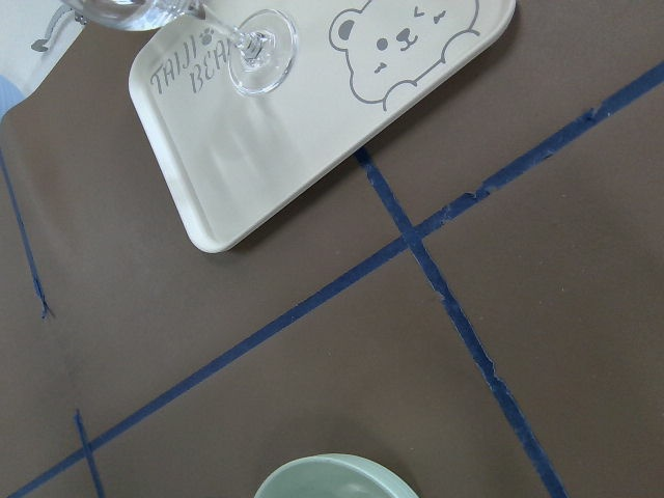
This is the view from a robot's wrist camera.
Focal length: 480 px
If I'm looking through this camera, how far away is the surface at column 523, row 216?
11.7 in.
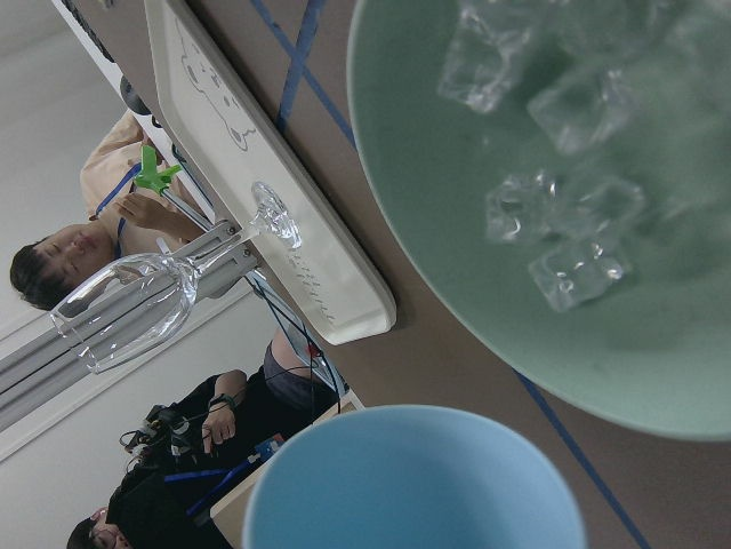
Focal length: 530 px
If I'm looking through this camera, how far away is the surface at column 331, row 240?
16.1 in.
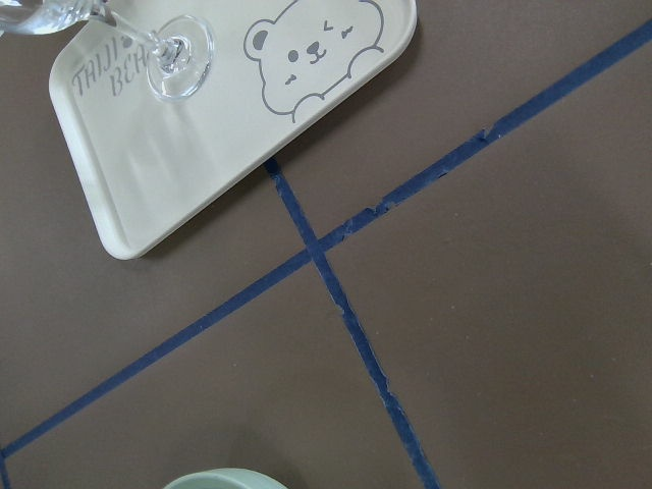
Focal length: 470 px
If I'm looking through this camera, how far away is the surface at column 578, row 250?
10.1 in.
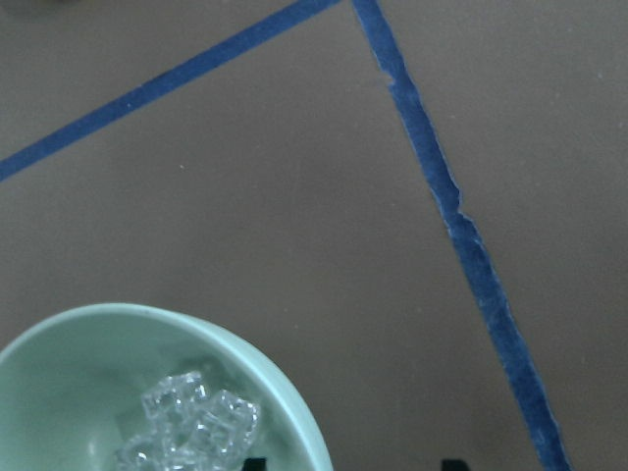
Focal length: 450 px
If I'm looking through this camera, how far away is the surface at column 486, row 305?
6.3 in.
